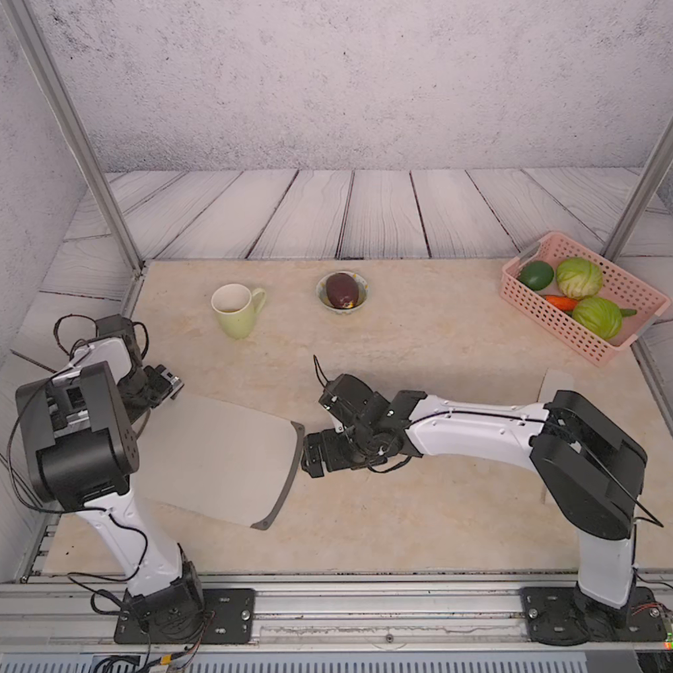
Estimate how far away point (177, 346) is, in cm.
108.2
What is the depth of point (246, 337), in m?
1.088
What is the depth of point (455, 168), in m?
1.074
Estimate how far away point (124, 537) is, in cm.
56.7
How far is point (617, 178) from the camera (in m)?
1.091
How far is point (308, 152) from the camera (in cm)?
105.0
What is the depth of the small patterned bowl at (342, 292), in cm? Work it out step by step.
Opposite edges: (316, 292), (368, 292)
Actual size ≈ 11.6 cm
Size in pixels = 368 - 316 = 52 px
Focal length ≈ 500 px
Distance from the camera = focal length × actual size / size in pixels = 500 × 11.6 / 52 = 111.5 cm
